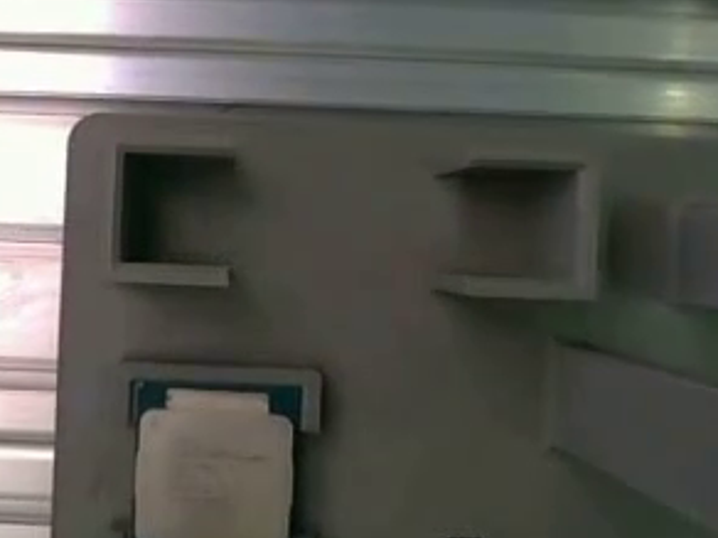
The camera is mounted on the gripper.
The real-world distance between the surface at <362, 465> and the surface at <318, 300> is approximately 4.9cm.
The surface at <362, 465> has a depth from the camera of 29.2cm.
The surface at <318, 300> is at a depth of 28.8cm.
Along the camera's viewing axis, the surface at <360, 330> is 29.0cm out.
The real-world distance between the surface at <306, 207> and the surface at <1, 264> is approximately 9.2cm.
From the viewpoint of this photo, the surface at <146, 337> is 28.0cm away.
